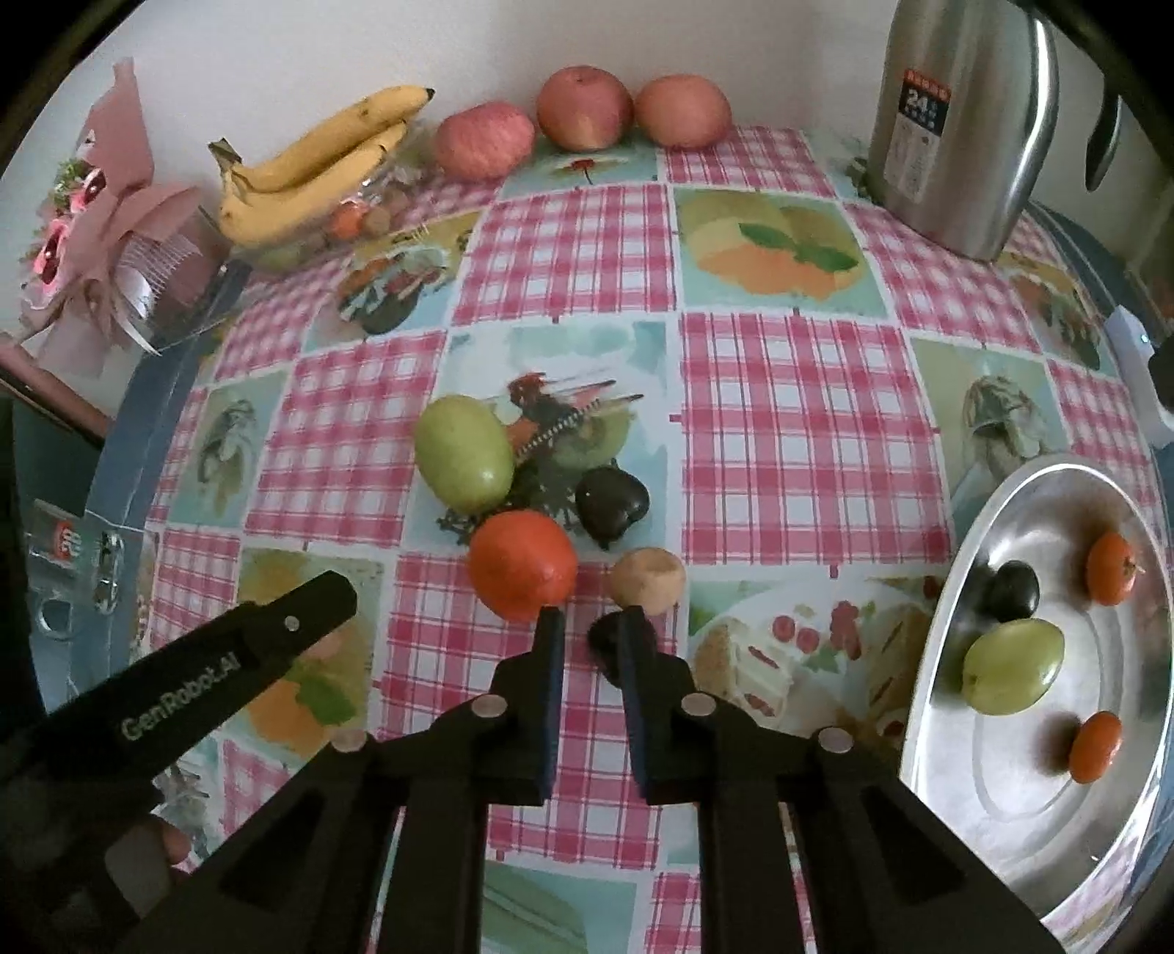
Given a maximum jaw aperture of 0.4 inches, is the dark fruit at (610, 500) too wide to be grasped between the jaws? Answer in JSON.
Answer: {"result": true}
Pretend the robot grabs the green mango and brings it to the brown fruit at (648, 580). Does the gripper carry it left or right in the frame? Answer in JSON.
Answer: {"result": "right"}
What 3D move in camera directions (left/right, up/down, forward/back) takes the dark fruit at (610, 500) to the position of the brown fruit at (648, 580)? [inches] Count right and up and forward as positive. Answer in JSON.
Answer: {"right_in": 0.5, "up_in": -1.0, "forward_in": -0.6}
